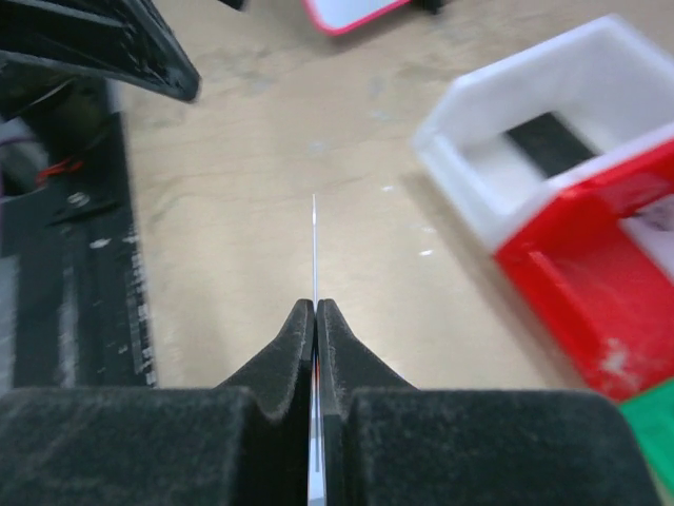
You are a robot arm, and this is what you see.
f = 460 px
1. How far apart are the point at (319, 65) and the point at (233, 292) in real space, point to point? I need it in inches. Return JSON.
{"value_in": 10.6}
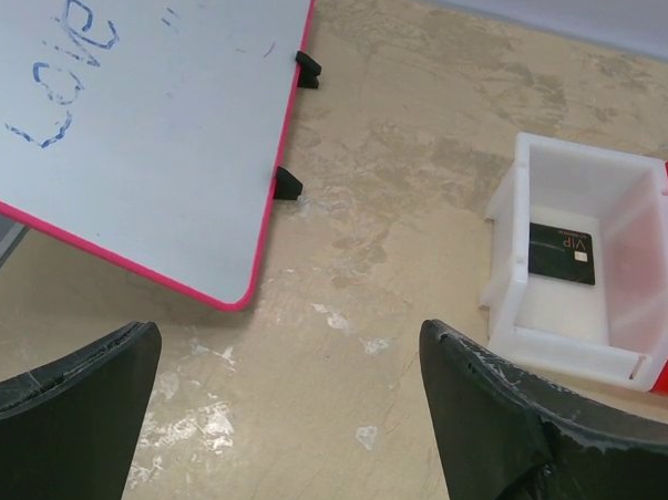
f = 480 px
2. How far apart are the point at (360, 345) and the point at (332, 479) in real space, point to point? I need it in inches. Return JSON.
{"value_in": 4.0}
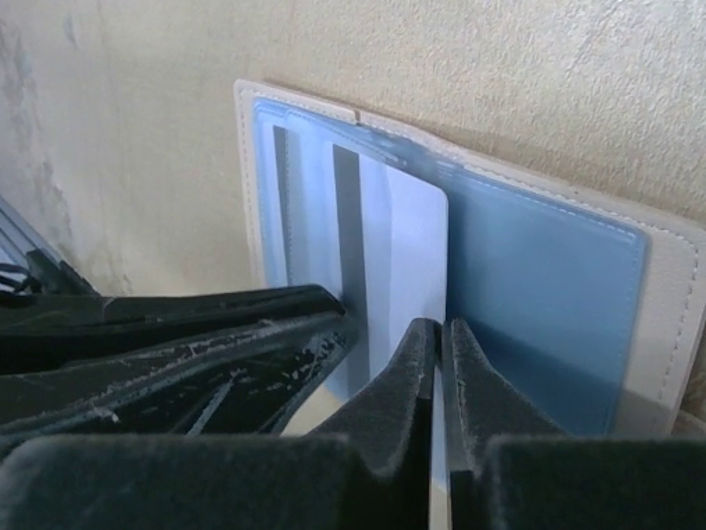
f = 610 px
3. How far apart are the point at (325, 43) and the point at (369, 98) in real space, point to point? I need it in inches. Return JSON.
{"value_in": 0.9}
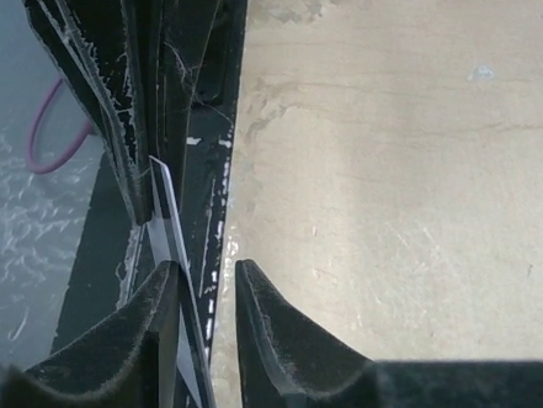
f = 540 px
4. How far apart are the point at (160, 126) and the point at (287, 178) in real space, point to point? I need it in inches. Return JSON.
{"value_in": 9.7}
